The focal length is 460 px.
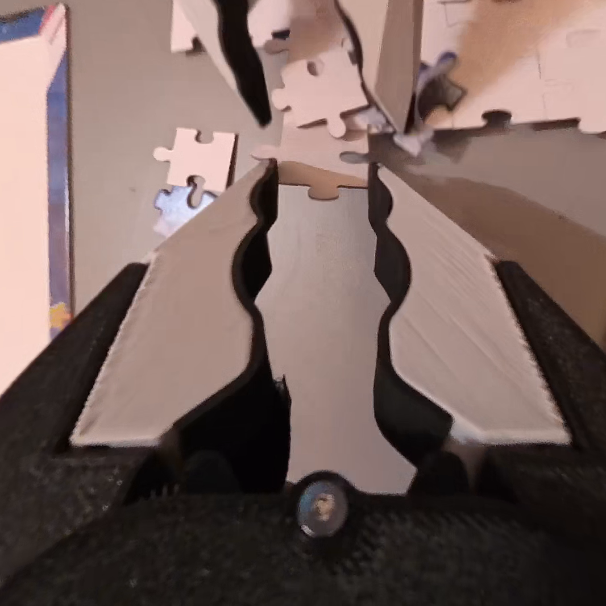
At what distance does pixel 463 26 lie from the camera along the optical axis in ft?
0.518

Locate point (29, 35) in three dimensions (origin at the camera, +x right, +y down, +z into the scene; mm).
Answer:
(-148, -147, 233)

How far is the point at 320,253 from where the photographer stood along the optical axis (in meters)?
0.196

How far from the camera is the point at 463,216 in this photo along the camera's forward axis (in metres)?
0.172

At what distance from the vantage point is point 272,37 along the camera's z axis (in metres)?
0.186

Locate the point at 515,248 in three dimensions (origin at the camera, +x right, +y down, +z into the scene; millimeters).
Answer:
(81, -22, 168)

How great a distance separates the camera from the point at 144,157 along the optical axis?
22.0 cm

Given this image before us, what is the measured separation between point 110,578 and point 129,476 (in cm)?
1.3

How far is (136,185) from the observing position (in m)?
0.224

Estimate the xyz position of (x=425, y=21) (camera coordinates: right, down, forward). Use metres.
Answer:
(0.049, -0.114, 0.162)

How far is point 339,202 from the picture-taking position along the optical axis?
18.9cm

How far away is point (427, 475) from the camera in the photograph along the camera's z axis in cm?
6.3

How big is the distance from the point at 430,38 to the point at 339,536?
0.175 metres

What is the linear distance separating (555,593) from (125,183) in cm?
22.7

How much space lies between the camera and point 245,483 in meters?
0.220
